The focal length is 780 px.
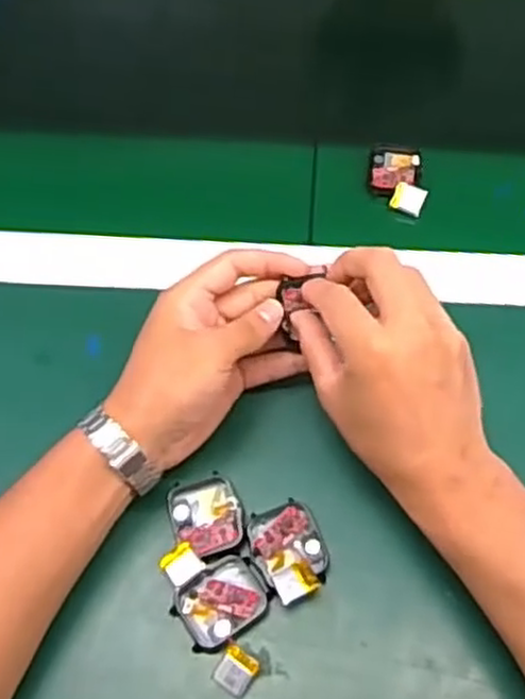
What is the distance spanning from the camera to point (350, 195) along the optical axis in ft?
1.80

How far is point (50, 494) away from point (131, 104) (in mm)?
928

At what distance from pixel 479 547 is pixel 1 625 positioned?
0.23 m

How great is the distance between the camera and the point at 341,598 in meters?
0.41

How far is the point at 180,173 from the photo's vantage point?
129.1 centimetres

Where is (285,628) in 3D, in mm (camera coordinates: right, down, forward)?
(12, 148, 412)

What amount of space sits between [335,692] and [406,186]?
0.33 m

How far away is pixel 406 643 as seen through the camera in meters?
0.40

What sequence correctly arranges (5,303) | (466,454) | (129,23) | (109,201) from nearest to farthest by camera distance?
1. (466,454)
2. (5,303)
3. (129,23)
4. (109,201)

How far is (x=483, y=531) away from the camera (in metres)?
0.37

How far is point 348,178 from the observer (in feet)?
1.82

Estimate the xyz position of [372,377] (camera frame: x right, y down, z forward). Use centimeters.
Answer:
(5.2, 1.3, 36.7)

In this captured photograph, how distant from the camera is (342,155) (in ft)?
1.85

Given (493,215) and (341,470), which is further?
(493,215)

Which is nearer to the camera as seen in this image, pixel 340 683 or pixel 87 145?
pixel 340 683

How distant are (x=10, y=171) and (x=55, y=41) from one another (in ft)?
0.63

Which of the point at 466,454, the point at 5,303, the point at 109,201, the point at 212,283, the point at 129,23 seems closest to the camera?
the point at 466,454

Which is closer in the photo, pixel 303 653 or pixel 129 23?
pixel 303 653

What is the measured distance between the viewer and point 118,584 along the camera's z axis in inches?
16.47

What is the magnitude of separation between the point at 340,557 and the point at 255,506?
55mm

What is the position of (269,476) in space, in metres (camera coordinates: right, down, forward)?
(0.004, 0.073, 0.447)

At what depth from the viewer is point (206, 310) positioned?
43.7cm

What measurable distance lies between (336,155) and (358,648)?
0.34 metres
